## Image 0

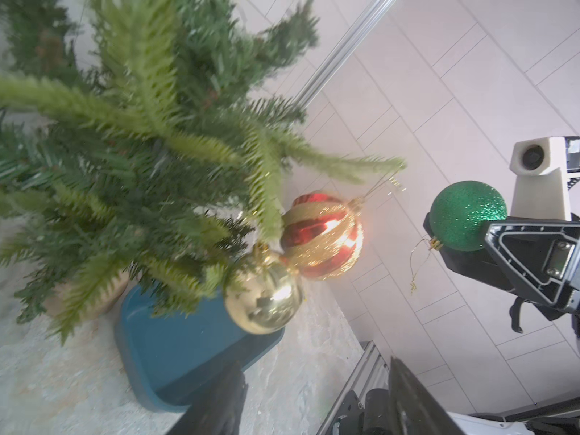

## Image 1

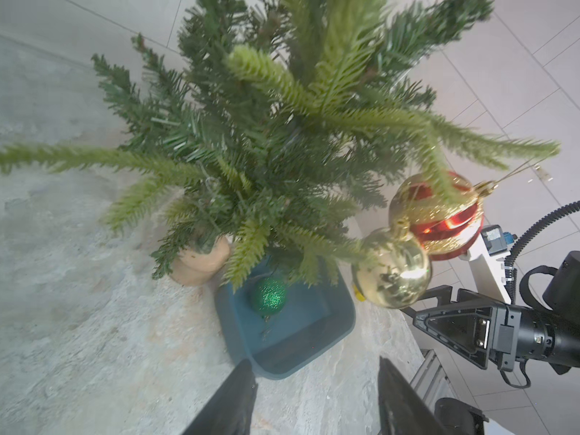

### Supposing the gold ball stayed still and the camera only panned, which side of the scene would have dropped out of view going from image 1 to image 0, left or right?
left

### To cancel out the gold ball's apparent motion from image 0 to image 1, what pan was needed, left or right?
right

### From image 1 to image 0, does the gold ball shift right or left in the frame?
left

